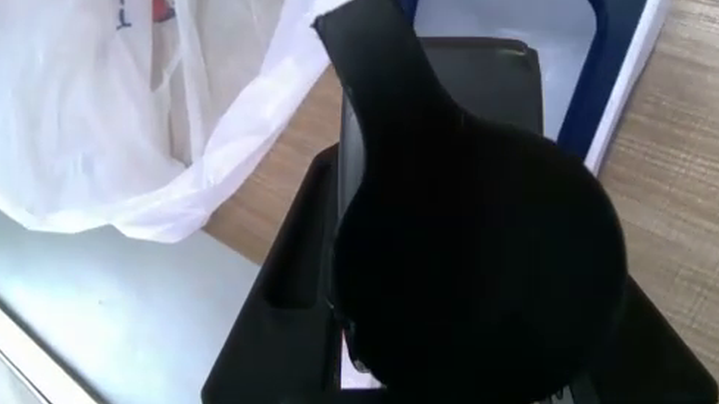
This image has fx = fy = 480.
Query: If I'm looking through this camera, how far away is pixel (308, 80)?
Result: Approx. 21.9 cm
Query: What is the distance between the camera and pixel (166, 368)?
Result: Approx. 152.5 cm
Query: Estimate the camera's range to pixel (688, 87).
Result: Approx. 18.0 cm
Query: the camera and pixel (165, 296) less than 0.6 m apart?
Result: No
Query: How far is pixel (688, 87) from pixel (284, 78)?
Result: Approx. 16.6 cm
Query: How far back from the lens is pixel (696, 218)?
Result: Approx. 18.4 cm
